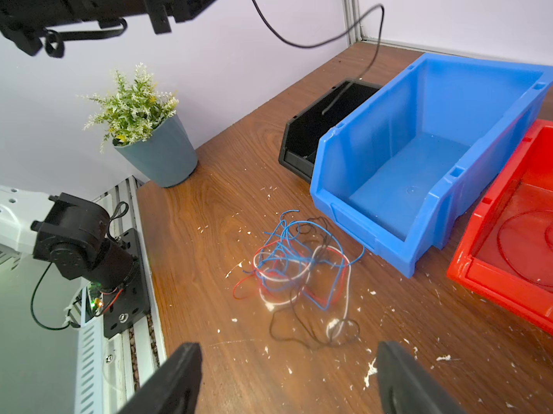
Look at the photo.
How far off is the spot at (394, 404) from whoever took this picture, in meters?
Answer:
approx. 0.073 m
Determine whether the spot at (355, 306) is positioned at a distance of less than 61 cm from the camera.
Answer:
yes
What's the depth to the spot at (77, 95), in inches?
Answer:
approx. 21.3 in
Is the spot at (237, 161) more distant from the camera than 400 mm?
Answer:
yes
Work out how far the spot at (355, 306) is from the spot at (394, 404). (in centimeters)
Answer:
approx. 23.9 cm
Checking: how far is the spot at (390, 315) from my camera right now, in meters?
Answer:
approx. 0.281 m
